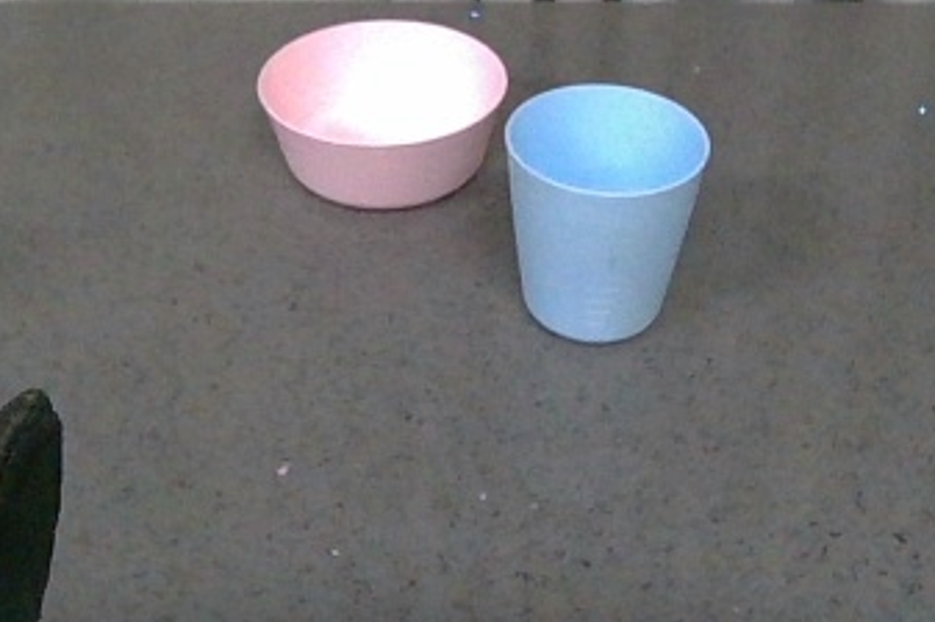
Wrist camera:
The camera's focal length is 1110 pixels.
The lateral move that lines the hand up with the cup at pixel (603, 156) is 66 millimetres right.
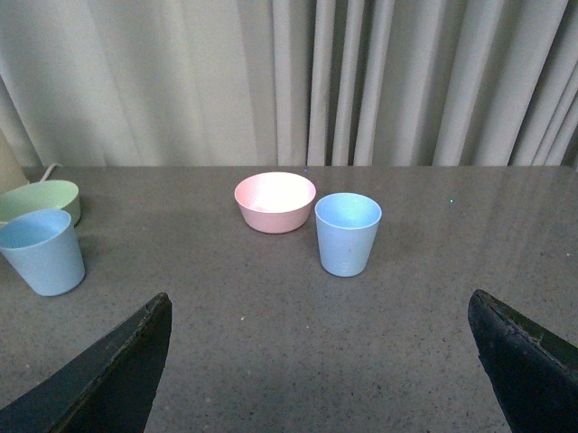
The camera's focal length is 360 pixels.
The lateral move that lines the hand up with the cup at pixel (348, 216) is 66 millimetres right.
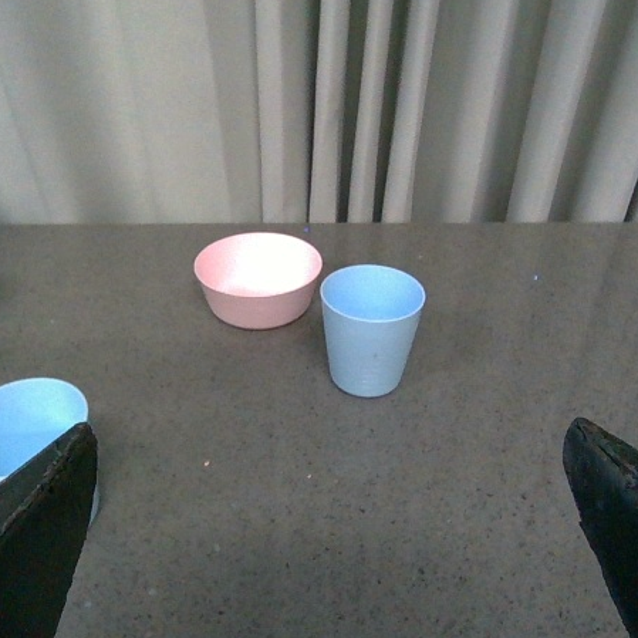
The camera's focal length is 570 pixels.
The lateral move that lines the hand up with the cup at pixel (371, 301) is 64 millimetres right.
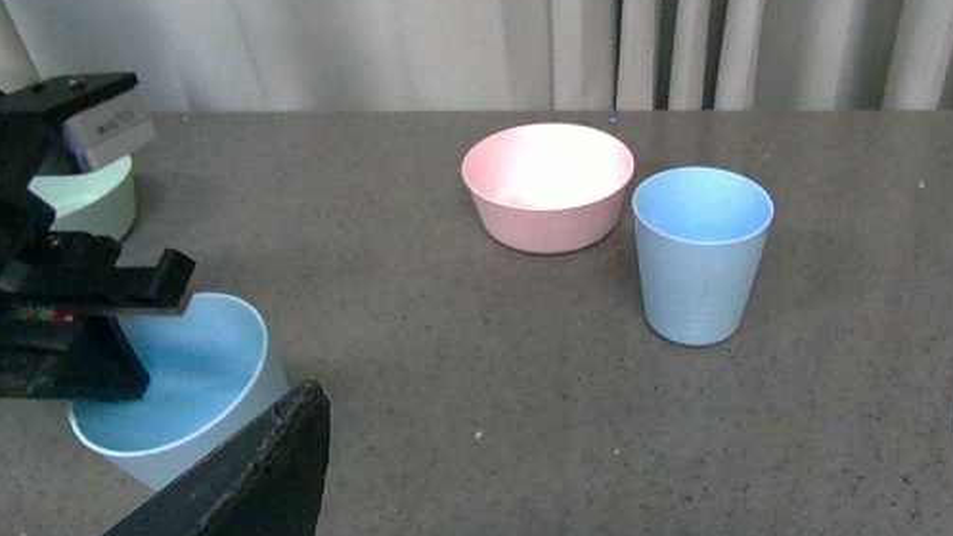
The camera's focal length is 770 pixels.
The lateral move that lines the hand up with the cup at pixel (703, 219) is 66 millimetres right.
